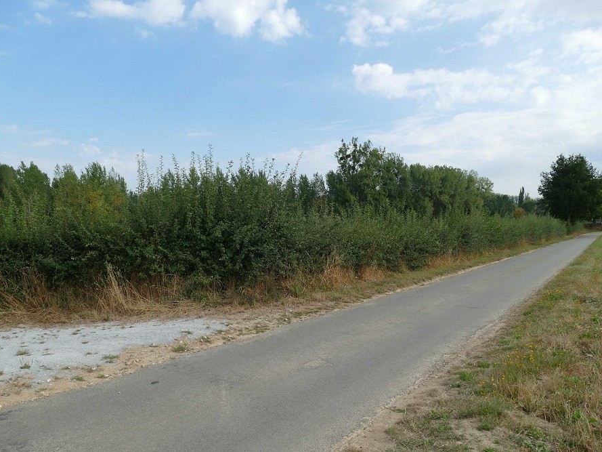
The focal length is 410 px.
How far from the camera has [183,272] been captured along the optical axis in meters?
9.93

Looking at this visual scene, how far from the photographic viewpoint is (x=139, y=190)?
10582 mm

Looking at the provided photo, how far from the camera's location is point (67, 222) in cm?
938

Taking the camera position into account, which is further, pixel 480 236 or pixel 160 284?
pixel 480 236

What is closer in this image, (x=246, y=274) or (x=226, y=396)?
(x=226, y=396)

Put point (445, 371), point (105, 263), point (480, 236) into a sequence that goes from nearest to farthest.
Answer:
1. point (445, 371)
2. point (105, 263)
3. point (480, 236)

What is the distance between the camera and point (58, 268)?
9.10 meters

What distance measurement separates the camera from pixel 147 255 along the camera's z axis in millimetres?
9310

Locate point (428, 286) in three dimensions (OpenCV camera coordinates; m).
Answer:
(4.30, 2.05, 13.92)

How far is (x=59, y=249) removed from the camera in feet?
30.6

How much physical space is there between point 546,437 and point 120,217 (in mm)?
9243

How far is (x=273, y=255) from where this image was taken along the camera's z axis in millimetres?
10829

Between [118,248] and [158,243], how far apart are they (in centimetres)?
88

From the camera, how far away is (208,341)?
6.94 metres

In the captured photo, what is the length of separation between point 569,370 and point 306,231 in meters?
8.11

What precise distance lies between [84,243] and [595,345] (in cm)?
978

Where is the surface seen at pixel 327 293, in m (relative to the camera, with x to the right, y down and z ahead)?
(0.74, 1.90, 11.52)

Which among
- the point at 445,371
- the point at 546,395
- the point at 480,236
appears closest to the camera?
the point at 546,395

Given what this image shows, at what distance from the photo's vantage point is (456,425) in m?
3.98

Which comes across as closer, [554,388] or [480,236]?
[554,388]

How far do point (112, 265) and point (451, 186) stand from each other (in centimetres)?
4083

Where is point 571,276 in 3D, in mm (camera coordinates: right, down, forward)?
(9735, 1808, 15062)

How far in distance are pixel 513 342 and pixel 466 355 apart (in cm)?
92
